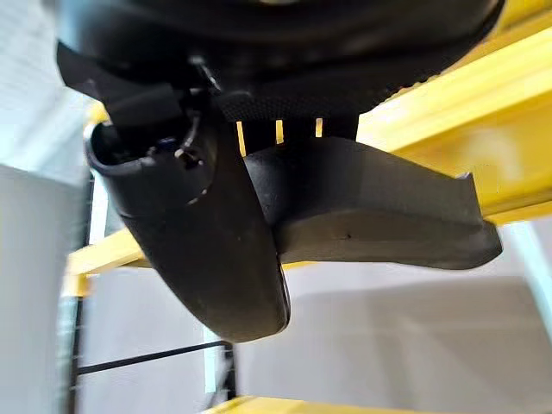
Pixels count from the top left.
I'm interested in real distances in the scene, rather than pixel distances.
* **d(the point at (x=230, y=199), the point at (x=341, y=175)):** 4.0 centimetres
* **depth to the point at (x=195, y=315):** 8.4 centimetres
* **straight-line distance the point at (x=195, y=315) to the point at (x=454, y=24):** 9.6 centimetres
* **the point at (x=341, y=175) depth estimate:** 8.4 centimetres
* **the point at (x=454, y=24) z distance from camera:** 4.6 centimetres
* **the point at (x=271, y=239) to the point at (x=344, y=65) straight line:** 4.7 centimetres
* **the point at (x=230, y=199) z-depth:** 6.1 centimetres
